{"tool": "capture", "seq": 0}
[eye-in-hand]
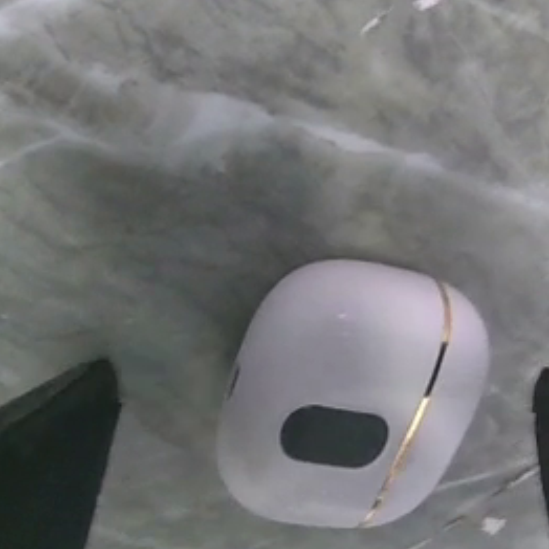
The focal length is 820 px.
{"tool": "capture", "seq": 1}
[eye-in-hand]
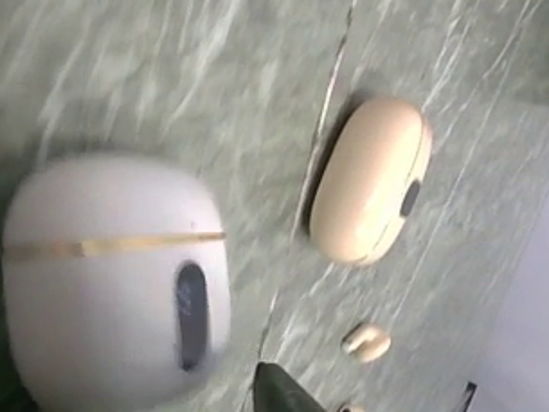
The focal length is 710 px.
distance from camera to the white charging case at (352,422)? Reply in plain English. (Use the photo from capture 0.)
Its depth is about 14.0 cm.
